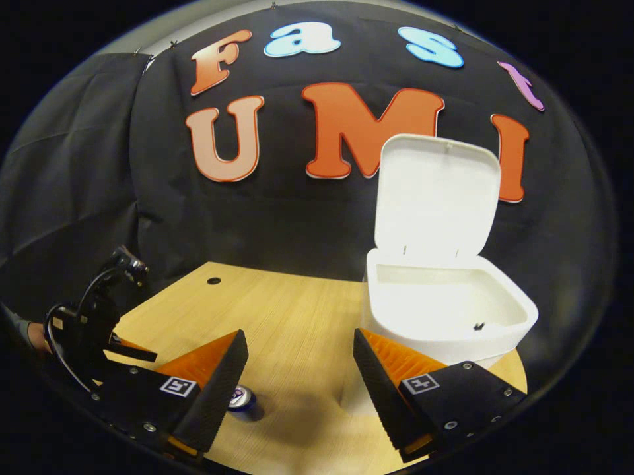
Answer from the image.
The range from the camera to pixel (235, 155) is 53.8 centimeters.
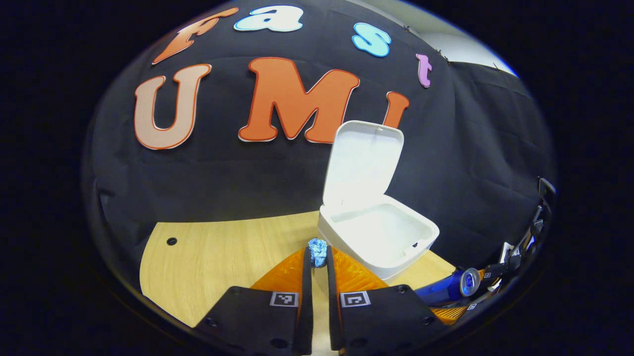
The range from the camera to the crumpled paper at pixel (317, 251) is 13.6 centimeters.
